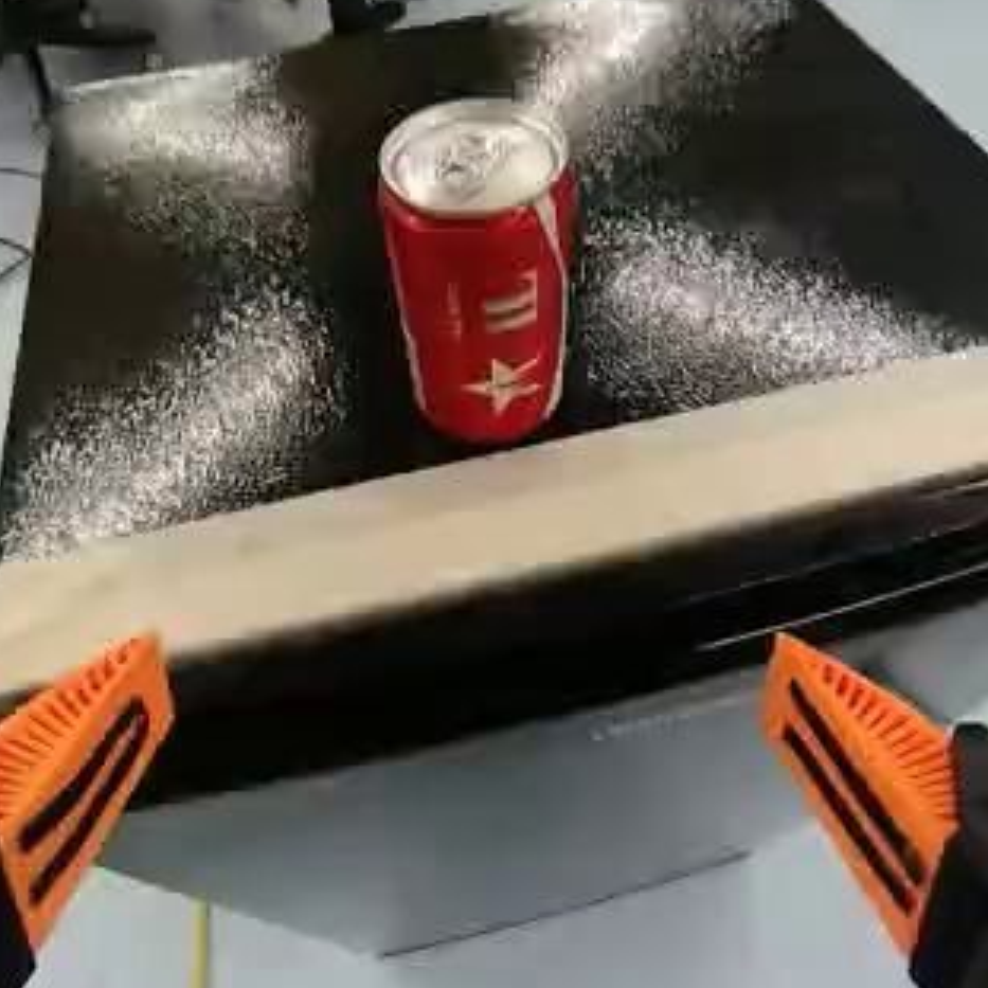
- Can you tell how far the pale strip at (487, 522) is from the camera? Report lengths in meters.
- 0.273 meters.
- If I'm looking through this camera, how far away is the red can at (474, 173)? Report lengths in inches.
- 8.5 inches.
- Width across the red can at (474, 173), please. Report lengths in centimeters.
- 5.4 centimeters.
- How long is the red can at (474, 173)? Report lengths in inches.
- 4.5 inches.
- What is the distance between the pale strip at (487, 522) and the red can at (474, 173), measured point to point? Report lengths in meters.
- 0.117 meters.
